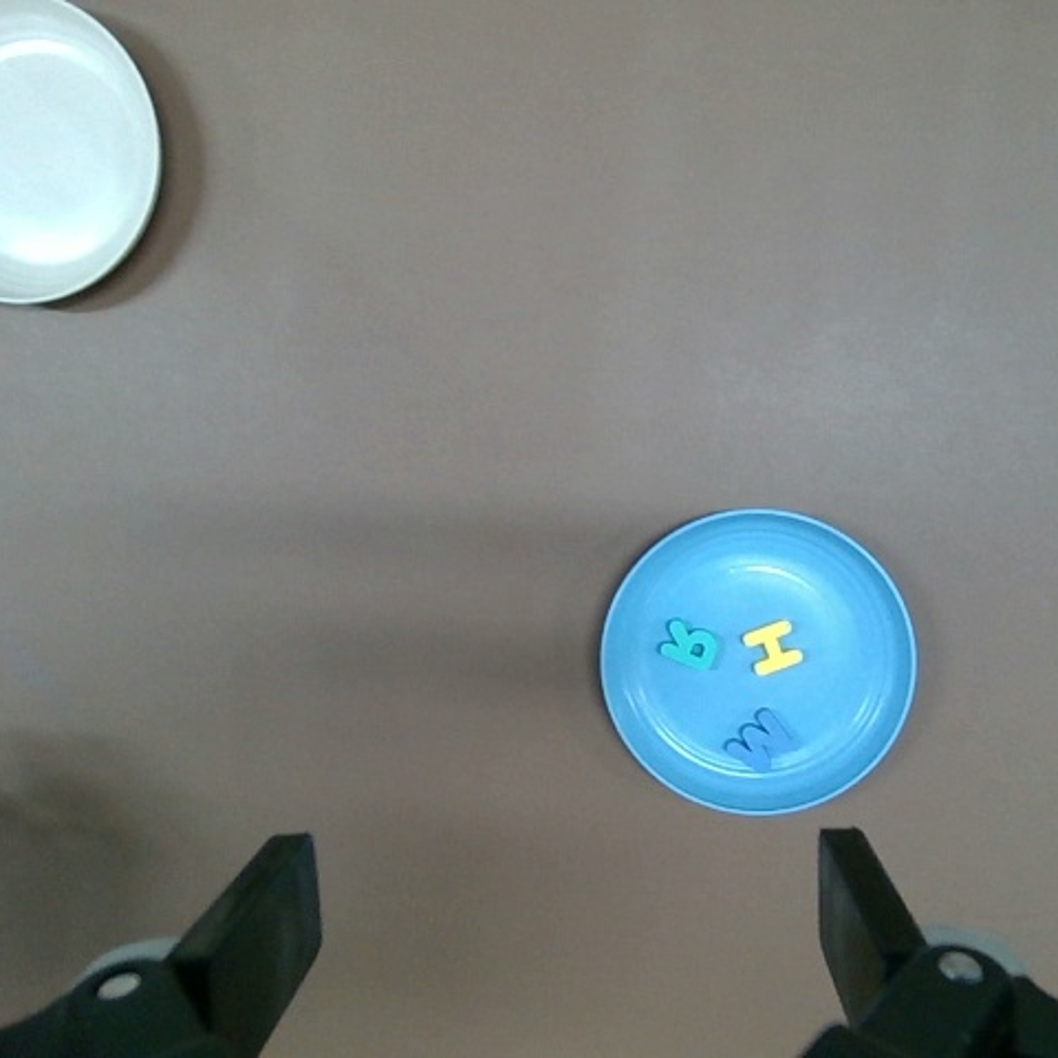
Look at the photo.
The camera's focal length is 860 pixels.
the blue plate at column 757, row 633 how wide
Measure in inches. 7.8
